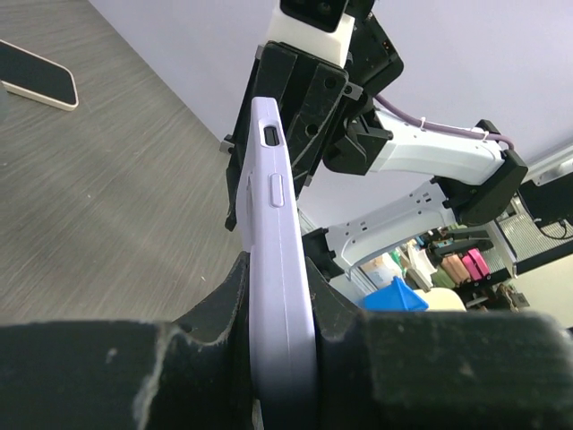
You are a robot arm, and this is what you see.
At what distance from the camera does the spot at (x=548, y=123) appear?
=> Roughly 738 mm.
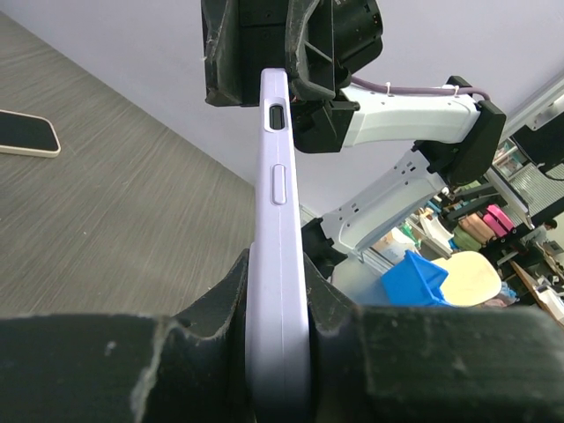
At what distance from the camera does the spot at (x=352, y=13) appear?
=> Roughly 289 mm.
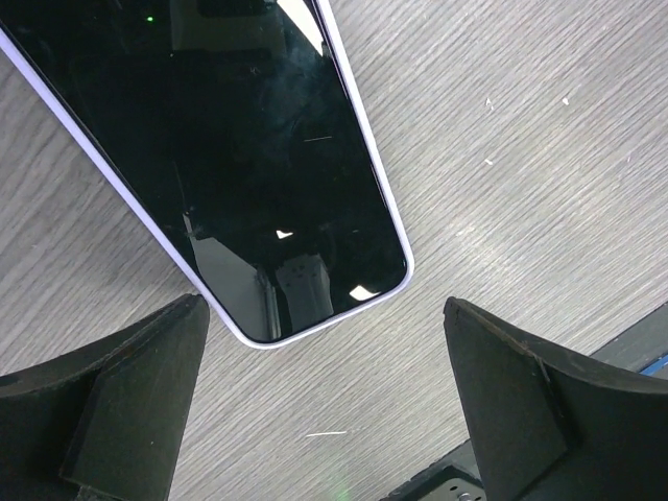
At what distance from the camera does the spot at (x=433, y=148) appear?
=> Roughly 148 mm.
